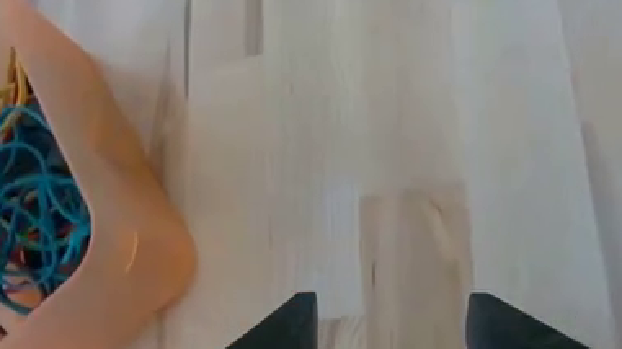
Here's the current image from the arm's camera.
What's the depth to pixel (x=402, y=326)?
(A) 8 inches (B) 15 inches
(A) 8 inches
Identify whichever of pixel (x=320, y=61) and pixel (x=131, y=38) lies farther from the camera.
(A) pixel (x=131, y=38) (B) pixel (x=320, y=61)
(A) pixel (x=131, y=38)
What is the distance between the camera and pixel (x=115, y=121)?
(A) 6 inches (B) 3 inches (C) 20 inches (D) 11 inches
(D) 11 inches
Pixel (x=595, y=346) is how far from the camera? Round it.
6 inches
What's the z-distance of pixel (x=188, y=31) from the camera?
(A) 7 inches (B) 11 inches
(B) 11 inches
Roughly how far is pixel (x=188, y=31) from pixel (x=402, y=326) in the actual scene?
(A) 4 inches (B) 7 inches
(B) 7 inches
distance from camera to pixel (x=22, y=131)?
(A) 5 inches (B) 3 inches (C) 20 inches (D) 10 inches
(D) 10 inches
